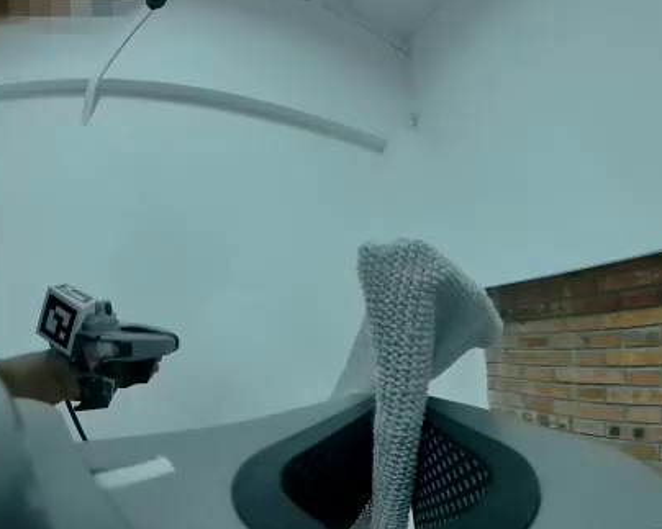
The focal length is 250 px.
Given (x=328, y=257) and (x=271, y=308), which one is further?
(x=328, y=257)

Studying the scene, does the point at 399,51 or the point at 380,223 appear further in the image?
the point at 399,51

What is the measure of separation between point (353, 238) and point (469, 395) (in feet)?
2.584

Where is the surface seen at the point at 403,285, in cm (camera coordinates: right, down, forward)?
(2.1, 0.6, 6.9)

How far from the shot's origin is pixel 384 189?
103.1 cm

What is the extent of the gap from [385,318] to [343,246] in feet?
2.889

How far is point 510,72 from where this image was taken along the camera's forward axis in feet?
2.066

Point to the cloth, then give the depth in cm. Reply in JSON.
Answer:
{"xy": [405, 341], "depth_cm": 6.7}

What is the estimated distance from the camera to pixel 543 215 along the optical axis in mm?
541

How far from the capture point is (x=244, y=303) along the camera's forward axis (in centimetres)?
80.2

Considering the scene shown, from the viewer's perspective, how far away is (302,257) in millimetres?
889

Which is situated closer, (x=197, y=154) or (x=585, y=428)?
(x=585, y=428)

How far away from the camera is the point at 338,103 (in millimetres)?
1011

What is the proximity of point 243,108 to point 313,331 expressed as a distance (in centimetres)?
90.6

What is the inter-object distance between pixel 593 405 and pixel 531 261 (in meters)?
0.512

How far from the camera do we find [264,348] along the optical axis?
78.9 cm

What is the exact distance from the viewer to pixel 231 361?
0.751m

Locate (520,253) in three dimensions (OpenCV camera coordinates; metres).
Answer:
(0.568, -0.043, 0.608)
